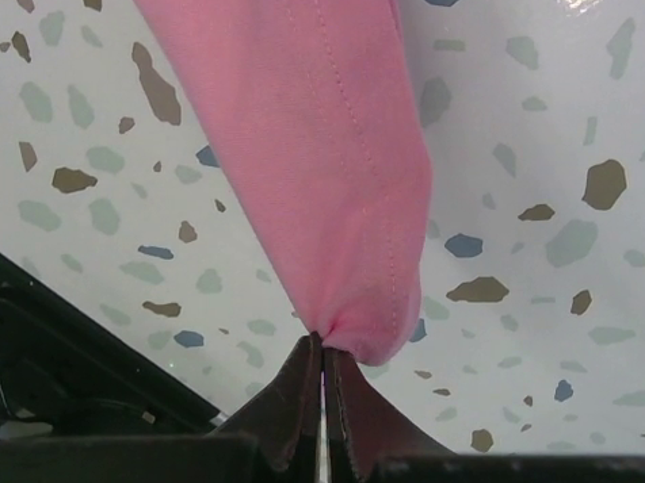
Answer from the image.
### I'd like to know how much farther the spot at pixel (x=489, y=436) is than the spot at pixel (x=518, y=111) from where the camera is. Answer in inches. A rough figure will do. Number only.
4

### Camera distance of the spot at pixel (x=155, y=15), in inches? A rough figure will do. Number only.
7

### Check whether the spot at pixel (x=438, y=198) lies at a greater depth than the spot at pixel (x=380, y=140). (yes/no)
Yes.

